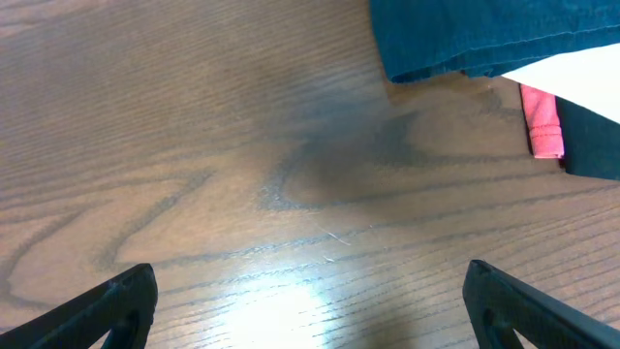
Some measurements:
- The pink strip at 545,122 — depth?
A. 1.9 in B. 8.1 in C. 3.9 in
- B. 8.1 in
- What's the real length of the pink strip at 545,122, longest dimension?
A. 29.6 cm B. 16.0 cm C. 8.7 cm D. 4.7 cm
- D. 4.7 cm
